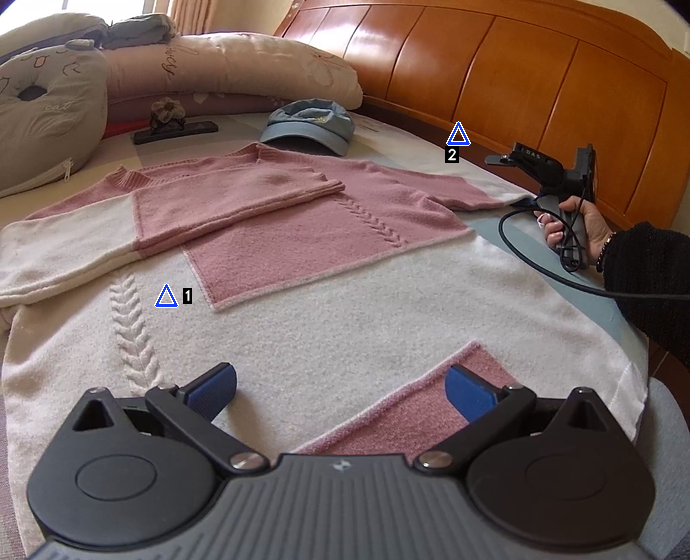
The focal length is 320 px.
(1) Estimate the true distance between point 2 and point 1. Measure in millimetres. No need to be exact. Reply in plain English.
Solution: About 822 millimetres, straight-line.
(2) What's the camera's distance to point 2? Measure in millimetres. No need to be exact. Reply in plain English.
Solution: Somewhere near 746 millimetres.
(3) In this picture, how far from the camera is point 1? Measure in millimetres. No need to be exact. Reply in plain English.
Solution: Close to 184 millimetres.
